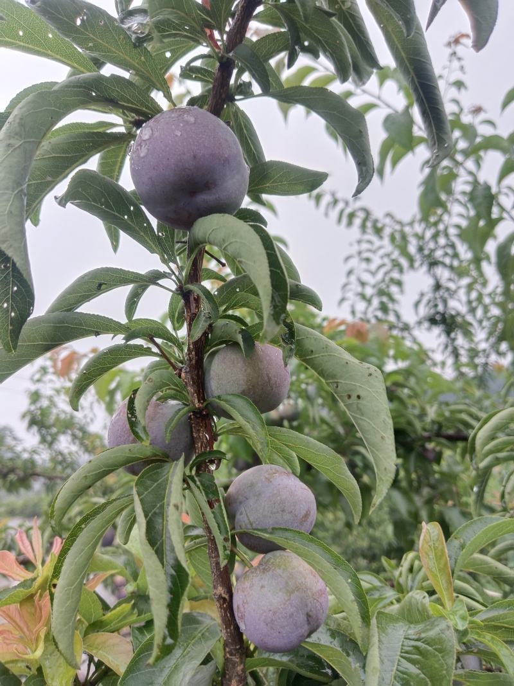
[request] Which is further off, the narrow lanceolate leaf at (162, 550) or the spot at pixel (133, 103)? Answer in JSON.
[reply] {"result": "spot at pixel (133, 103)"}
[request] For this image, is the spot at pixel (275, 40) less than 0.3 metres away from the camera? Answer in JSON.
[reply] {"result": false}
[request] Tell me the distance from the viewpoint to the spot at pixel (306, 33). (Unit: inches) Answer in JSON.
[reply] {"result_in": 14.8}
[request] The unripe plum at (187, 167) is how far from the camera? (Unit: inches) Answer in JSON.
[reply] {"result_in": 12.7}
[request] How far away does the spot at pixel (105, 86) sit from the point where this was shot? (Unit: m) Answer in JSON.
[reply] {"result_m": 0.341}
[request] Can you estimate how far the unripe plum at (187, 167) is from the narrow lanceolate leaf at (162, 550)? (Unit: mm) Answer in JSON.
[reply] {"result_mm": 171}
